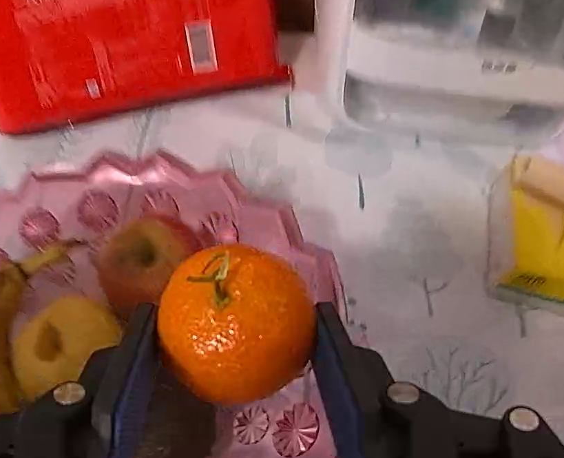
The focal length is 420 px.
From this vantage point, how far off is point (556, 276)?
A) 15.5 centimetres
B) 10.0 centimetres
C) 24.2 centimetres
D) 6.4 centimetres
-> C
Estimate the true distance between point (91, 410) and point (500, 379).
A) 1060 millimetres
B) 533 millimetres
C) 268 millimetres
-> C
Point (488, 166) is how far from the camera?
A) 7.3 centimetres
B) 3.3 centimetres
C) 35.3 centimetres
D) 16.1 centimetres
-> C
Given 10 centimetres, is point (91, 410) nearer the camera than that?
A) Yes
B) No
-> A
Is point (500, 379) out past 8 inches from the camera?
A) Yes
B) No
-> A
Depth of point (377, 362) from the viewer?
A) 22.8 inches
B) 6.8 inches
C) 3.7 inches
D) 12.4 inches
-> C
